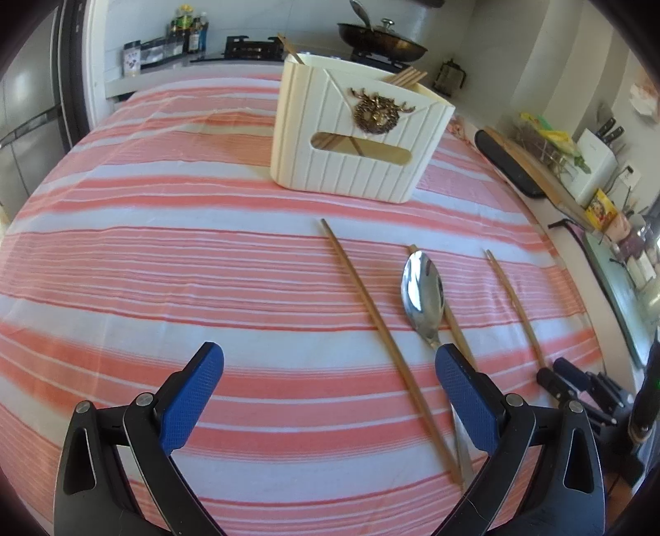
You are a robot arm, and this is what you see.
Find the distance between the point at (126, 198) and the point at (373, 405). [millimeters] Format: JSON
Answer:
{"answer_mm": 282}
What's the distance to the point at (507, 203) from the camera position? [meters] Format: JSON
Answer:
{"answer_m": 0.345}
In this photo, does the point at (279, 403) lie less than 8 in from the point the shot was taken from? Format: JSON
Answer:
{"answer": true}
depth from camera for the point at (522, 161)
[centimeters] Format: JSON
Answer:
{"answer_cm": 37.6}
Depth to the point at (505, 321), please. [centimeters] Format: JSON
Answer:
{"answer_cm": 20.1}
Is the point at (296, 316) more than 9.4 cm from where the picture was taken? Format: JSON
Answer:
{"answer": true}
